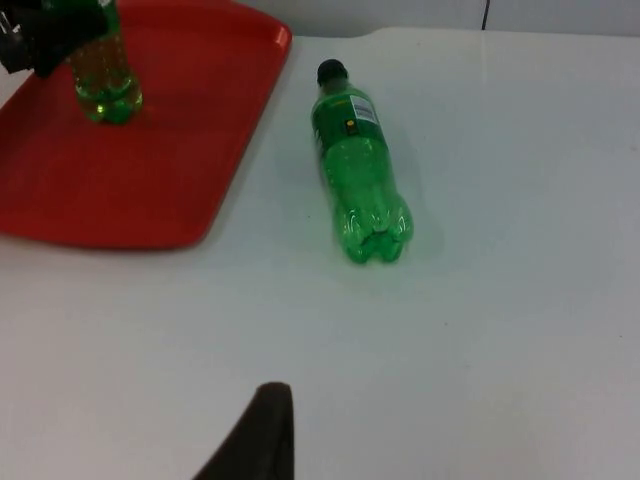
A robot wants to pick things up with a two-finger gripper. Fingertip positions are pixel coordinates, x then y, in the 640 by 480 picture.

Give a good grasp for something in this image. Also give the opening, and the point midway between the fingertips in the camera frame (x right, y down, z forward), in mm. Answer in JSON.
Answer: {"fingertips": [[310, 177], [401, 164]], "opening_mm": 80, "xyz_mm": [32, -75, 524]}

